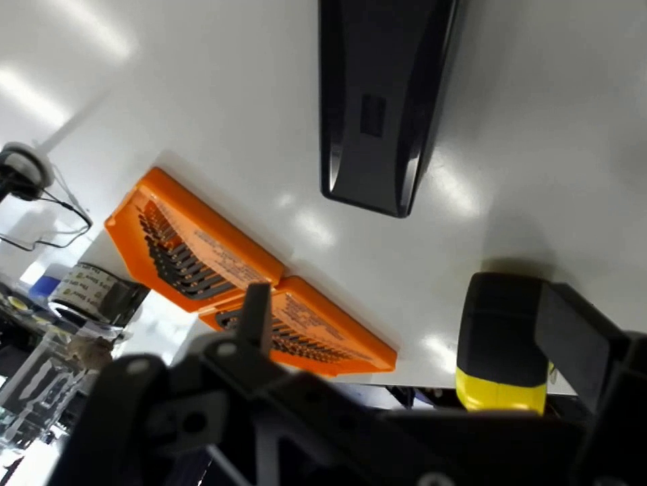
What's the depth to pixel 480,312 in centimetres? Return JSON. Answer: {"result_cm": 26.0}
What's the camera depth reading for pixel 22,242 in centimetres? Return JSON. Answer: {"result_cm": 58.7}
Looking at this photo, is pixel 155,362 farther from the camera than pixel 635,224? Return JSON. Answer: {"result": false}
Which is further into the scene, pixel 458,25 or pixel 280,241? Return JSON. Answer: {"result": "pixel 280,241"}
Pixel 155,362 from pixel 280,241, distance in centimetres? Return JSON. Answer: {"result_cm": 25.7}
Now find how far pixel 22,242 is from pixel 635,224. [centimetres] Return JSON. Answer: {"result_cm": 61.9}
What depth would a depth sensor at the camera report for pixel 458,83 in centimetres? Return JSON. Answer: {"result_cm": 20.9}
